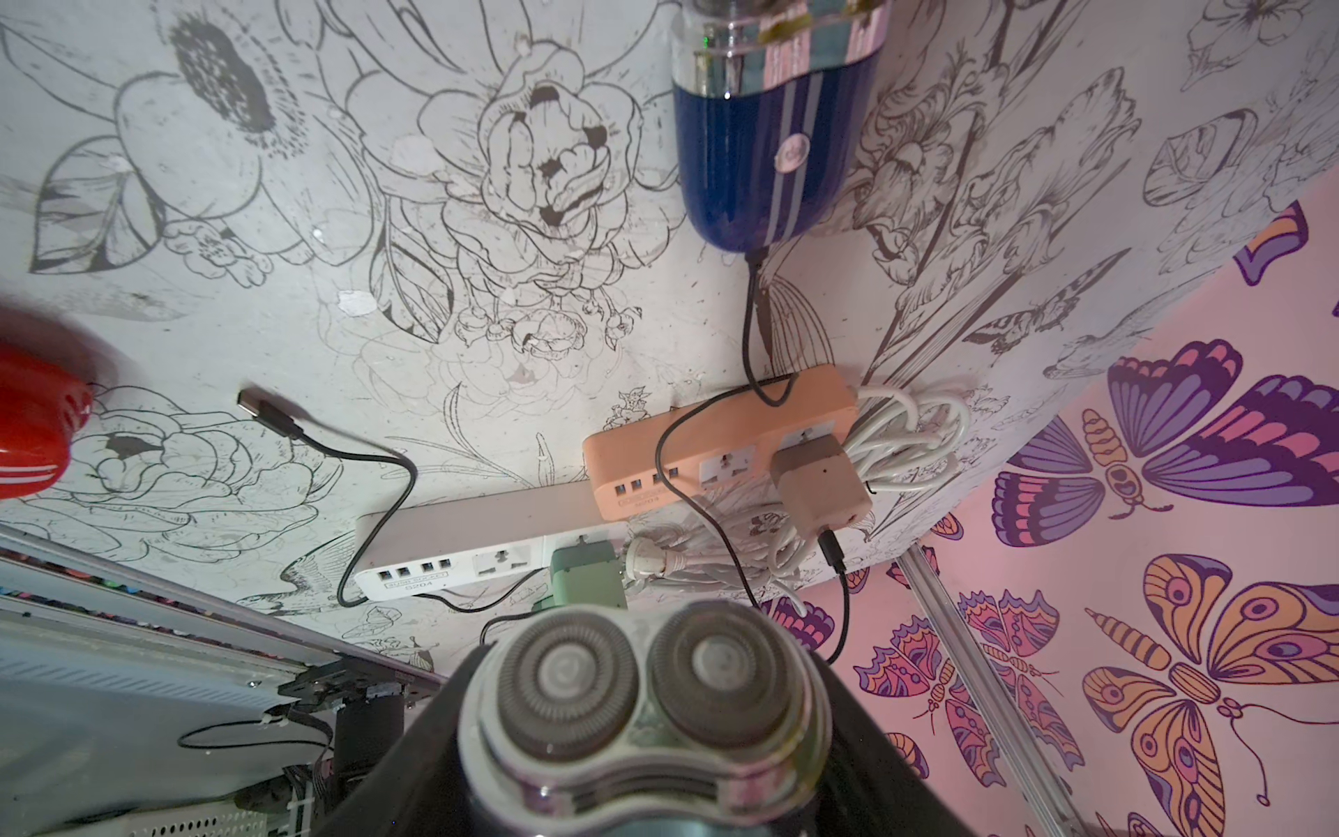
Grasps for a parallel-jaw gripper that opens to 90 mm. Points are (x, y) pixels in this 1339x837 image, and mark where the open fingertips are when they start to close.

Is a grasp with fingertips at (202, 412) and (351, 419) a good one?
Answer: No

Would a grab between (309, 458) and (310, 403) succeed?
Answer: No

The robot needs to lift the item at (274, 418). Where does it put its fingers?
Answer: [[291, 449], [337, 418]]

